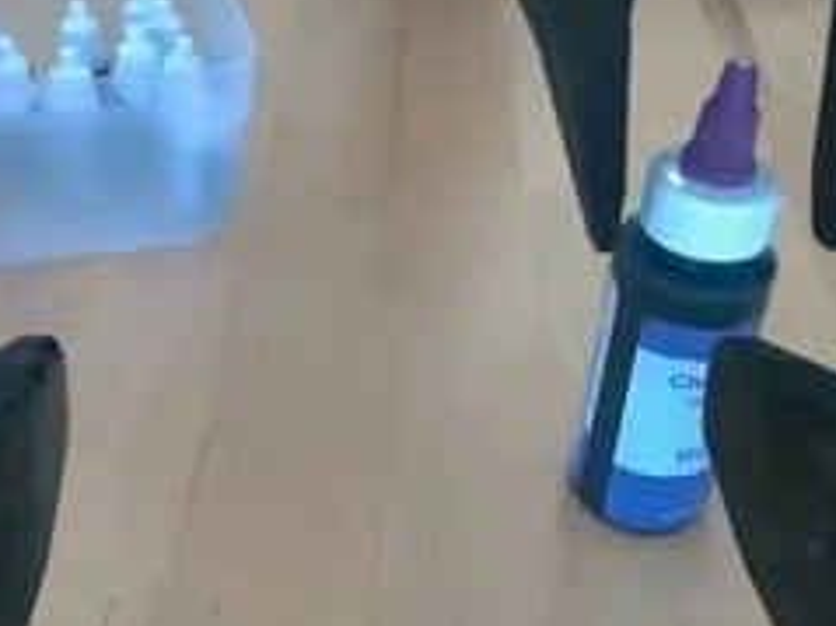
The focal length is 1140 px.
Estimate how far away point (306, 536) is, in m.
0.276
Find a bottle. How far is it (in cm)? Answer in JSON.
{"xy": [697, 264], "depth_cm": 23.9}
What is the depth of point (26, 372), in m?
0.094
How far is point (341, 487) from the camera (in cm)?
28.8
